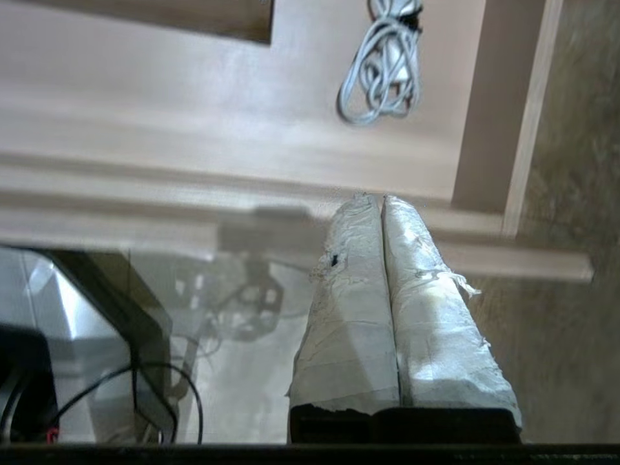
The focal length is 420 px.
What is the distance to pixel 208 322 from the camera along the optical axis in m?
0.765

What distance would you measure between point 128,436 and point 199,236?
40.3cm

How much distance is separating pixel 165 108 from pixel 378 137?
0.787ft

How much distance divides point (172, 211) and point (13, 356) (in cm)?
32.7

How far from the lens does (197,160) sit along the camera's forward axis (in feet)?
1.567

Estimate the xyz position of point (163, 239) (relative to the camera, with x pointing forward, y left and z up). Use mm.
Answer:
(293, 99, -5)

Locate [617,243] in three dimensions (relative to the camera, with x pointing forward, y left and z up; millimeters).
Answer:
(411, -322, -11)

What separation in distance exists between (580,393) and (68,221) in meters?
0.524

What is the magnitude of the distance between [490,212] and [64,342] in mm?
506

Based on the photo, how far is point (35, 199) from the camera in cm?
32.5

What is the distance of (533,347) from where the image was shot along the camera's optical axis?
53.2cm

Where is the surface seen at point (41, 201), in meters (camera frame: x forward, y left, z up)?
(0.317, 0.194, 0.022)

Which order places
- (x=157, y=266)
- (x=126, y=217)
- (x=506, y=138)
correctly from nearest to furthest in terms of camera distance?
(x=126, y=217), (x=506, y=138), (x=157, y=266)

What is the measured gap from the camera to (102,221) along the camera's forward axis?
0.961ft

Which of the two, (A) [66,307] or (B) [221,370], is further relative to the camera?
(B) [221,370]

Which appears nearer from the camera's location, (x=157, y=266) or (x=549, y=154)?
(x=549, y=154)

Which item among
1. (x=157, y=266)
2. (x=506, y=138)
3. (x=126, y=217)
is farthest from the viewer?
(x=157, y=266)

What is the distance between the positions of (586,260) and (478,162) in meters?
0.167

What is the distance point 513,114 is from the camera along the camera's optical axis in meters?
0.409

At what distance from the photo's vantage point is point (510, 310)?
0.596 m

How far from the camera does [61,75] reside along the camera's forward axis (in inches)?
17.53

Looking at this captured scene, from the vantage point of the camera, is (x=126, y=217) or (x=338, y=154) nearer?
(x=126, y=217)

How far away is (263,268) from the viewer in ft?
2.494
